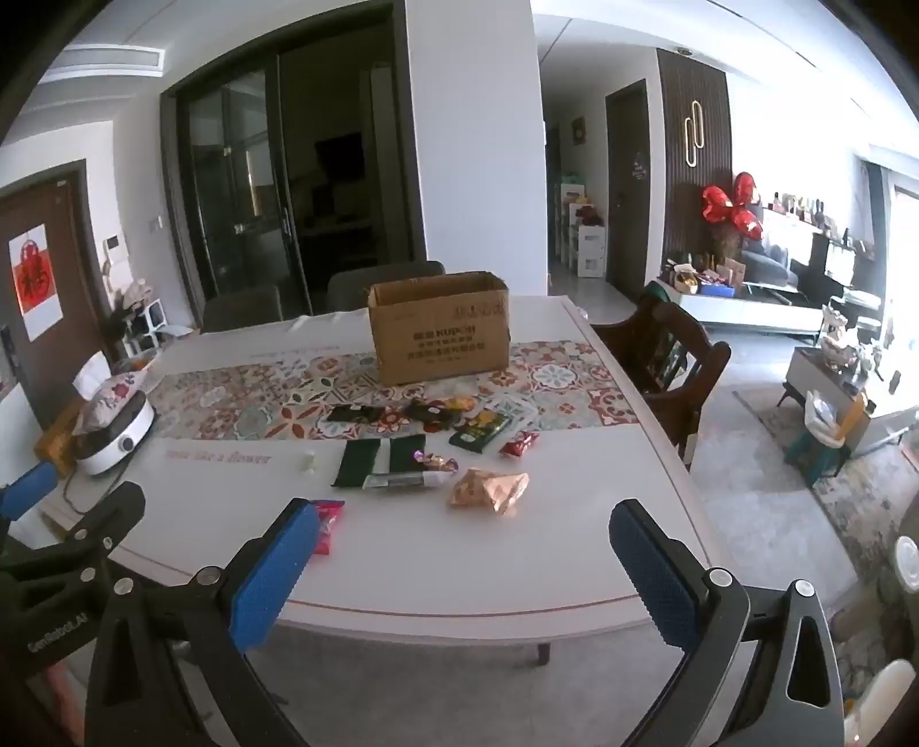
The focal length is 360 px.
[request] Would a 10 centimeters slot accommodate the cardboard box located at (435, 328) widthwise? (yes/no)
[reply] no
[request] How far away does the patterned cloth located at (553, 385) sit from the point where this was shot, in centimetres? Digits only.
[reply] 59.5
